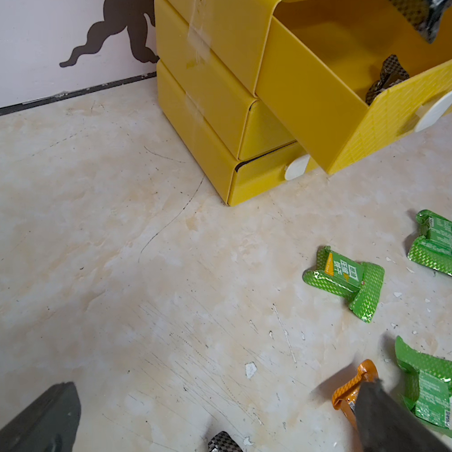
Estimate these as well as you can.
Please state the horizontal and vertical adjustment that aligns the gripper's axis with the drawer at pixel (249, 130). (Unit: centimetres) right 3.8, up 3.7
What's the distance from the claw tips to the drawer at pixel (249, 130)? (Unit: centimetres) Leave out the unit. 24.1
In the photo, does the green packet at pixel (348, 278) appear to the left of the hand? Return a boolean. false
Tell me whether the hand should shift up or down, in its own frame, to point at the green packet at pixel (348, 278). down
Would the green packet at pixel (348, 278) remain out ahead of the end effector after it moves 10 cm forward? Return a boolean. true
